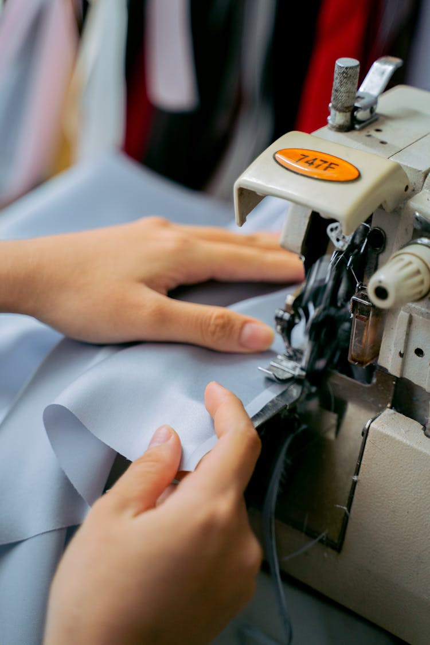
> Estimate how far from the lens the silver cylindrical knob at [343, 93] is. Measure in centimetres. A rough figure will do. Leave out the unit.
48
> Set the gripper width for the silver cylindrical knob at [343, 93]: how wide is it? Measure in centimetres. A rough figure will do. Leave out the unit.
1
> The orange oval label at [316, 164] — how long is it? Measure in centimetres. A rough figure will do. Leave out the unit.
4
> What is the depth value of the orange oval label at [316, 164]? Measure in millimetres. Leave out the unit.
444
